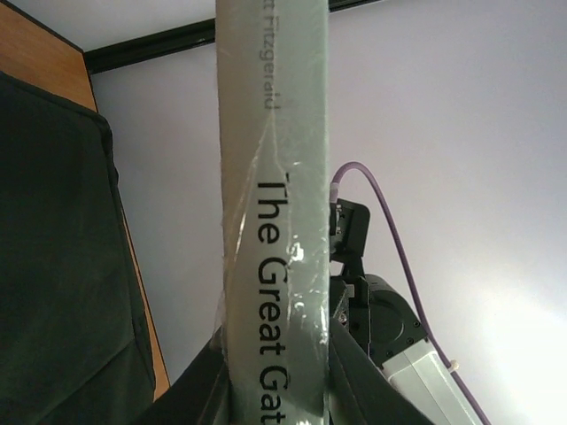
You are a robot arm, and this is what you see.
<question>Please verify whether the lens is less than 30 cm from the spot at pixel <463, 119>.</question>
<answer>no</answer>
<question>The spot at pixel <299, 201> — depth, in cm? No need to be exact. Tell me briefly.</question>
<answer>From the viewpoint of this photo, the spot at pixel <299, 201> is 6 cm away.</answer>
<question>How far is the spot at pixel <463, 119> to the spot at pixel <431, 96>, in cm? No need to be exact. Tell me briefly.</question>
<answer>From the spot at pixel <463, 119> to the spot at pixel <431, 96> it is 7 cm.</answer>
